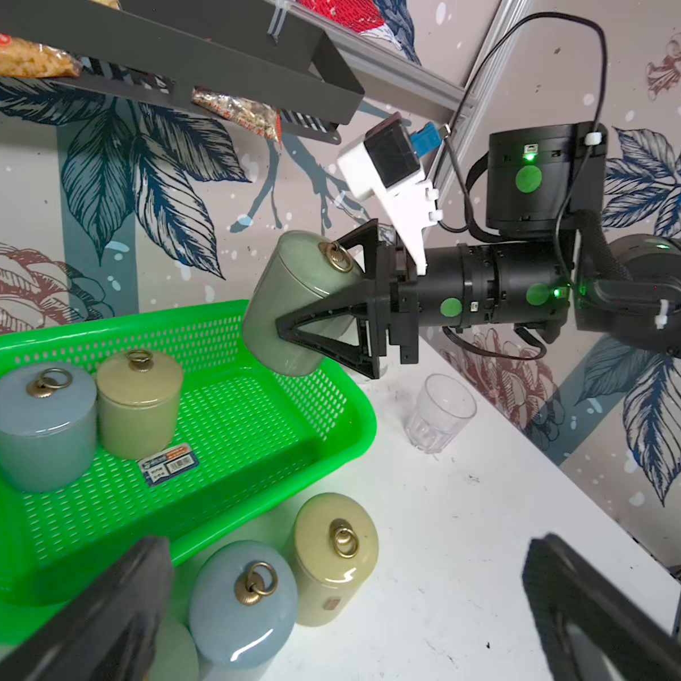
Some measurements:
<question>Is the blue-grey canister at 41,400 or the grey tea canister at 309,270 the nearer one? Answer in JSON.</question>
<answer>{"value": "grey tea canister"}</answer>
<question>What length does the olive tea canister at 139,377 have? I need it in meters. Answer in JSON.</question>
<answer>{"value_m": 0.112}</answer>
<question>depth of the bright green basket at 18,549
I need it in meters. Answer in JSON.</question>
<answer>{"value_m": 0.321}</answer>
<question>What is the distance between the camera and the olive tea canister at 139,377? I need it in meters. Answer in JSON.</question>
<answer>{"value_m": 0.383}</answer>
